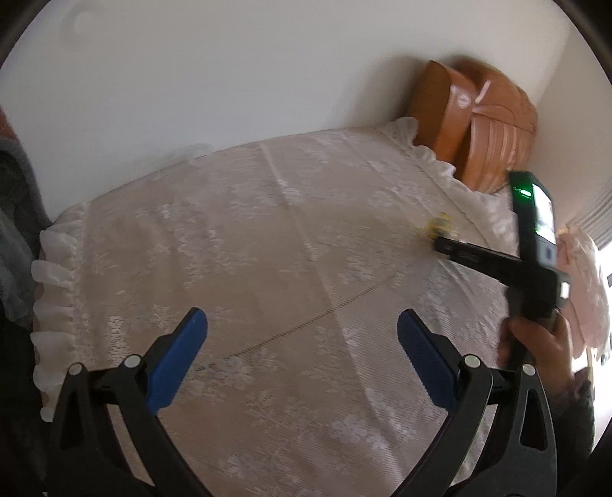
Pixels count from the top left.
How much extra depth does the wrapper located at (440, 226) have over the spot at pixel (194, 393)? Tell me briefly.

Approximately 0.097 m.

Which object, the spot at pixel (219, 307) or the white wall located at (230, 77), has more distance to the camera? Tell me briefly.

The farther one is the white wall located at (230, 77).

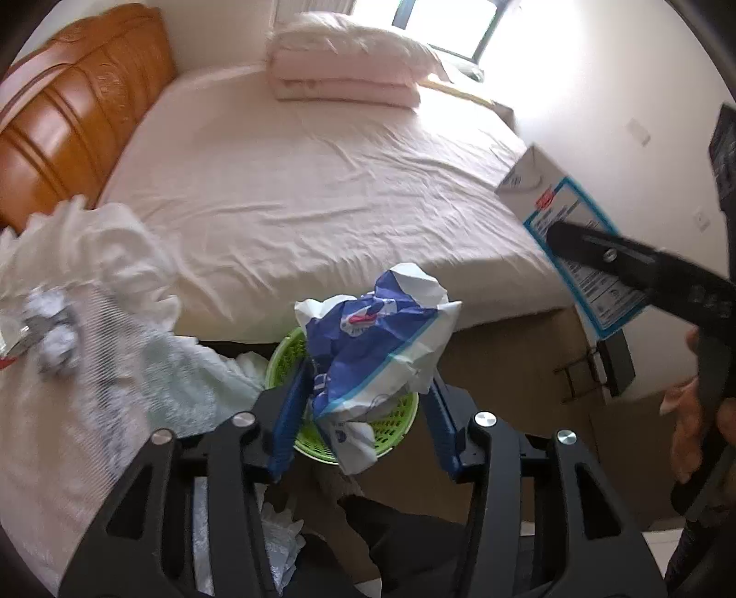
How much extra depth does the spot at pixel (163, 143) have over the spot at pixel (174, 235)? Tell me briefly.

Approximately 0.123 m.

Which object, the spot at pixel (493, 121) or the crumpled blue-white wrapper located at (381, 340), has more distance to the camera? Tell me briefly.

The farther one is the spot at pixel (493, 121).

